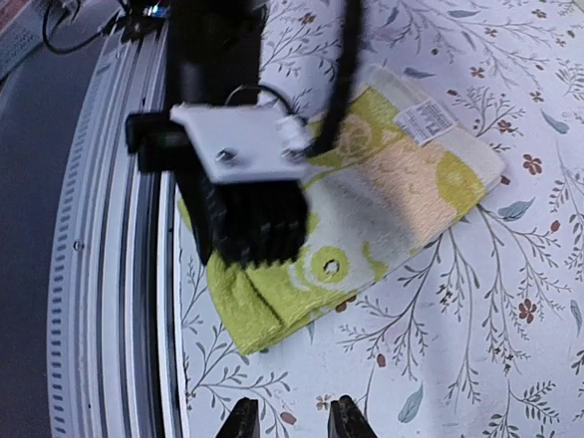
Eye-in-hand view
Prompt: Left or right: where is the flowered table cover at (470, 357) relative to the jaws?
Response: right

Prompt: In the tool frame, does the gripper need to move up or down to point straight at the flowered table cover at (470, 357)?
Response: down

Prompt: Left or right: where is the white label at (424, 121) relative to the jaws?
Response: right

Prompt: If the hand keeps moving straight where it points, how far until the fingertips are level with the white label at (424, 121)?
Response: 6.4 inches

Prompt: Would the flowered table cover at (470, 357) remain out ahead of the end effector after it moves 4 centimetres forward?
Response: yes

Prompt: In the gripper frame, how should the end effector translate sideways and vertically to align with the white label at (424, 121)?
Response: right: 3.6 inches, then up: 2.7 inches

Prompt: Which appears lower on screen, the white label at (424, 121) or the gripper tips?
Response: the gripper tips

